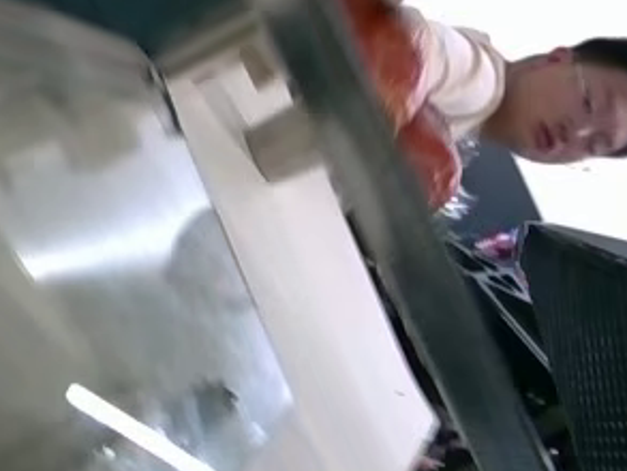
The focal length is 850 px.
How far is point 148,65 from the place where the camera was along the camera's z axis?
40.2 centimetres

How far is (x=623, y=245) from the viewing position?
9.4 cm

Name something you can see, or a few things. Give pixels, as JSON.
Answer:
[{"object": "person", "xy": [557, 108]}]

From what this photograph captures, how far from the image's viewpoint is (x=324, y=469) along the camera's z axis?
16.49 inches

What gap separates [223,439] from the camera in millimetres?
329

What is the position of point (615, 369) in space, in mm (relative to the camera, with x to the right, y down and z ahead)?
(28, 13, 86)

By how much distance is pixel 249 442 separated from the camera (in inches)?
13.74

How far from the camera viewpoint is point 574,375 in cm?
9.4

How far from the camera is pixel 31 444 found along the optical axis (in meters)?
0.22

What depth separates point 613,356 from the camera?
87 millimetres
